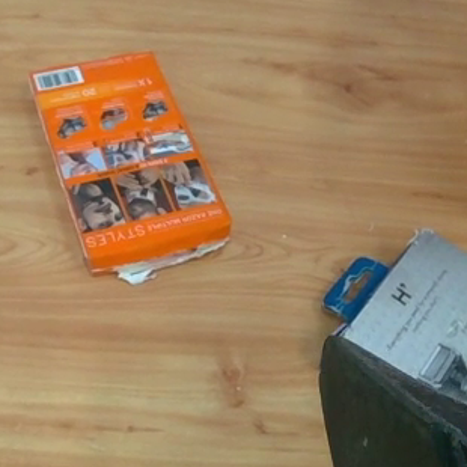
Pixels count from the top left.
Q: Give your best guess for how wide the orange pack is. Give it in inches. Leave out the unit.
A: 3.9
